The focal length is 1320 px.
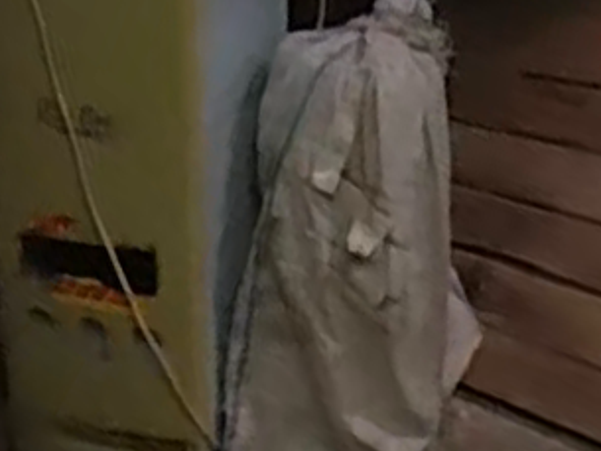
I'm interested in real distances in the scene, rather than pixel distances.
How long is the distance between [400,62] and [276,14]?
0.222 metres

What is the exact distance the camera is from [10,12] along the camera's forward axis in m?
1.471

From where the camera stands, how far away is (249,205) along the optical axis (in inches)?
61.73

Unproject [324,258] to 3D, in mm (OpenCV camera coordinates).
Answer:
(27, 39, 1558)

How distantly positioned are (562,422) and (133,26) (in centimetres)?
83.6

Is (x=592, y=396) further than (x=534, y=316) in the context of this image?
No

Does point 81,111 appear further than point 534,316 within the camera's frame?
No

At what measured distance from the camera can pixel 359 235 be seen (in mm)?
1526

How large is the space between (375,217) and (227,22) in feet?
0.916

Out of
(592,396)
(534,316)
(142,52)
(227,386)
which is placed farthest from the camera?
(534,316)

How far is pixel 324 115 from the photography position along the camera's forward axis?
1.503m

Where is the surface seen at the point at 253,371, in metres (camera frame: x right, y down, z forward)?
(-0.059, 0.182, 1.651)

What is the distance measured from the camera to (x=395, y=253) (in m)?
1.537

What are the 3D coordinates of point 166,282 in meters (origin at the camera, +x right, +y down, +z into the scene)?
(-0.161, 0.069, 1.581)

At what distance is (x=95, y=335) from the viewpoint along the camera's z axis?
1.630 meters

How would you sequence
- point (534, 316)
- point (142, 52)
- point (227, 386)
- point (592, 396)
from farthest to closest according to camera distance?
1. point (534, 316)
2. point (592, 396)
3. point (227, 386)
4. point (142, 52)

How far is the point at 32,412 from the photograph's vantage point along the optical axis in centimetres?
168.9

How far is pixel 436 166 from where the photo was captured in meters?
1.553

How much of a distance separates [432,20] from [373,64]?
0.106 meters

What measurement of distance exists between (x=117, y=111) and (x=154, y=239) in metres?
0.158

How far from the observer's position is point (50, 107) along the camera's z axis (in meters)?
1.530

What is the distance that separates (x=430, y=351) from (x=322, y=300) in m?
0.186

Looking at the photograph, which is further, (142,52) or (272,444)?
(272,444)
